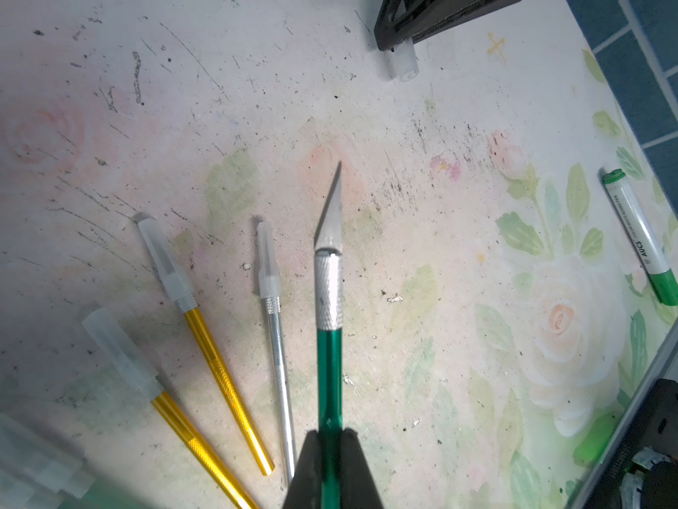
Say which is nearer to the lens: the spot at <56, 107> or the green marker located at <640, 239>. The spot at <56, 107>.
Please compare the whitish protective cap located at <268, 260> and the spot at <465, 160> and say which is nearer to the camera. The whitish protective cap located at <268, 260>.
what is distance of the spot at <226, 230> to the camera 6.2 inches.
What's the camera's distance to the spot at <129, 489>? 5.0 inches.
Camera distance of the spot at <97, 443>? 5.0 inches.
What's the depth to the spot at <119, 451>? 5.1 inches.
